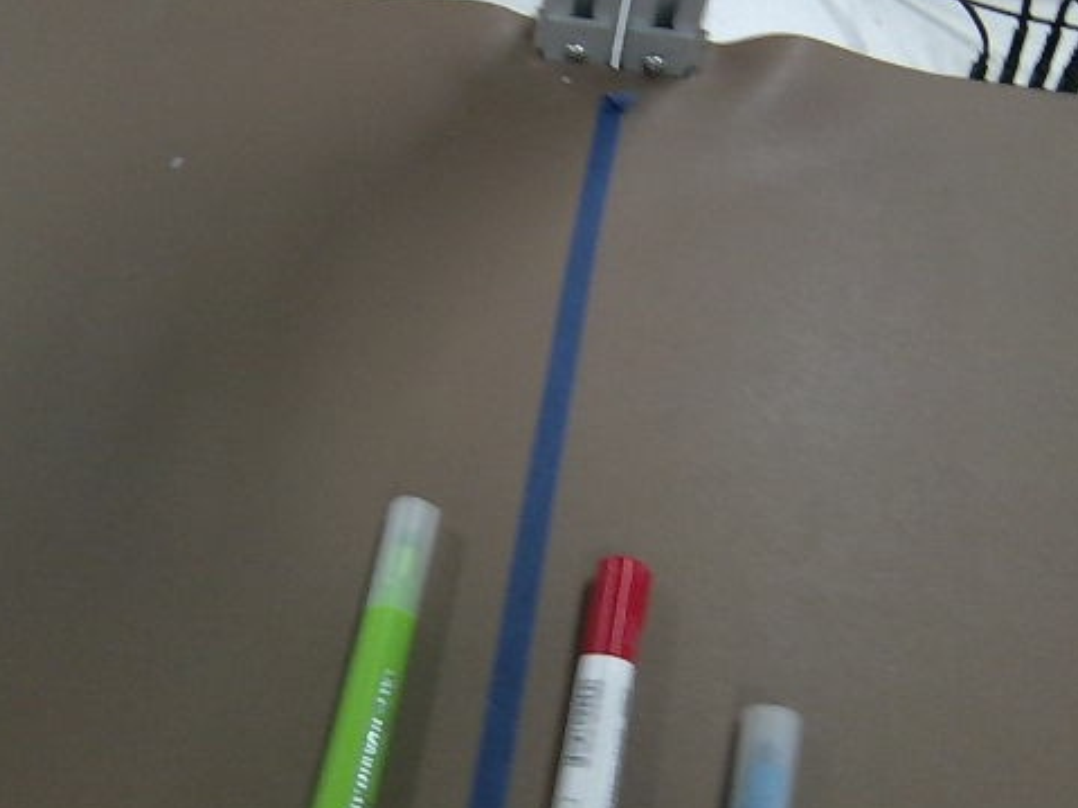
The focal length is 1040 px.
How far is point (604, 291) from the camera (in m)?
0.378
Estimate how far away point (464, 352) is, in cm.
36.1
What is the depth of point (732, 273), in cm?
38.4
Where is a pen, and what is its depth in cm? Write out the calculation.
Position in the image: (584, 804)
Endpoints: (563, 740), (621, 749)
Span in pixels = sqrt((621 - 563)^2 + (749 - 740)^2) = 59 px
True span ≈ 1.6 cm
Distance from the camera = focal length * true span / span in pixels = 1040 * 1.6 / 59 = 28.2 cm
